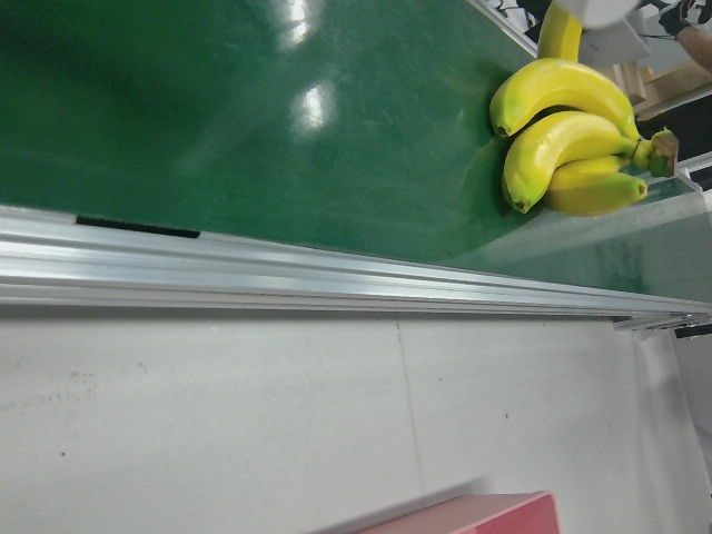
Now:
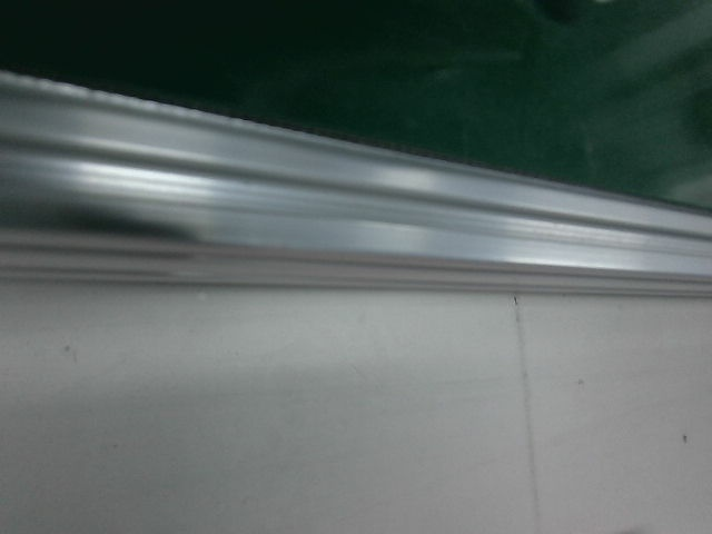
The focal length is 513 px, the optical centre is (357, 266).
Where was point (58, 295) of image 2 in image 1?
[133, 330]
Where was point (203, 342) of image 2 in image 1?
[216, 358]
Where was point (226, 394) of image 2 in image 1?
[232, 392]
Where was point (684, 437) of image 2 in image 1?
[507, 415]
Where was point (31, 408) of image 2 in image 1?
[123, 403]
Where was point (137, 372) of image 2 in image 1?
[180, 378]
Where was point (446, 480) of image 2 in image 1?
[363, 445]
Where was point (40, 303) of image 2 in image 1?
[123, 335]
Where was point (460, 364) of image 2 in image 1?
[367, 369]
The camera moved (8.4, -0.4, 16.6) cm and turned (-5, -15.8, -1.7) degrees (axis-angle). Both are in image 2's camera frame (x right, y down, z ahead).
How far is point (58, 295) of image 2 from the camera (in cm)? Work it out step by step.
In image 1: (133, 330)
Lens distortion: small
Corrected for the turn = (133, 330) rotated by (5, 15.8, 1.7) degrees = (287, 277)
Parallax in x = 287 - 58 = 229 px
Pixels from centre = 287 - 357 = -70 px
Depth = (focal length * move right - pixels from centre * move ahead) / parallax = (513 * 8.4 - (-70) * 16.6) / 229 = (4309.2 - (-1162)) / 229 = 5471.2 / 229 = 23.9 cm
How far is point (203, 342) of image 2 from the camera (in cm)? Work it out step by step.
In image 1: (216, 358)
Lens distortion: small
Corrected for the turn = (216, 358) rotated by (5, 15.8, 1.7) degrees = (360, 308)
Parallax in x = 360 - 203 = 157 px
Pixels from centre = 360 - 357 = 3 px
Depth = (focal length * move right - pixels from centre * move ahead) / parallax = (513 * 8.4 - 3 * 16.6) / 157 = (4309.2 - 49.8) / 157 = 4259.4 / 157 = 27.1 cm
